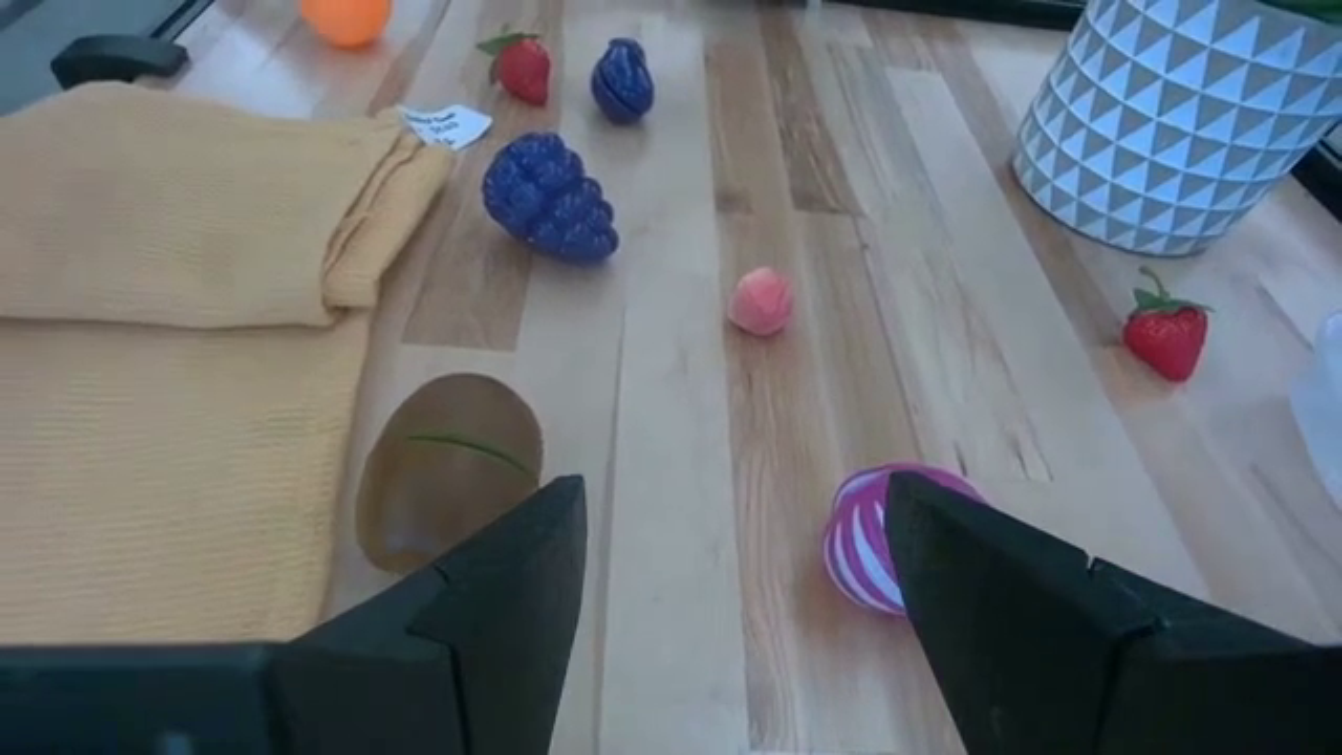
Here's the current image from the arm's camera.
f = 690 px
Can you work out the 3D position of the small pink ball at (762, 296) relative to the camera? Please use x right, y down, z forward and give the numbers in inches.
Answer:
[1.5, -1.4, 11.3]
